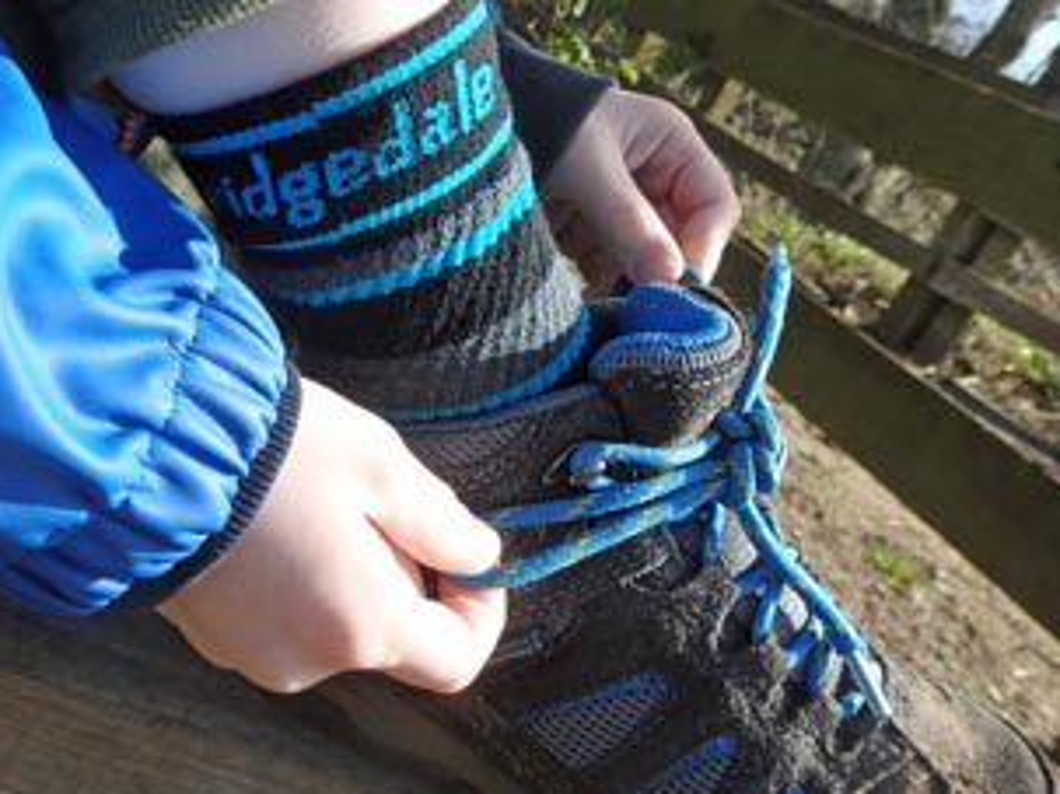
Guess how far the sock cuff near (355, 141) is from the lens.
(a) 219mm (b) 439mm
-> b
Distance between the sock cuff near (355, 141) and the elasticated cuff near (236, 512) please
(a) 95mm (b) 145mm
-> a
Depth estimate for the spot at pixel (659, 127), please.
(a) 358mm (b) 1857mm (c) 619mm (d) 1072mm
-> c
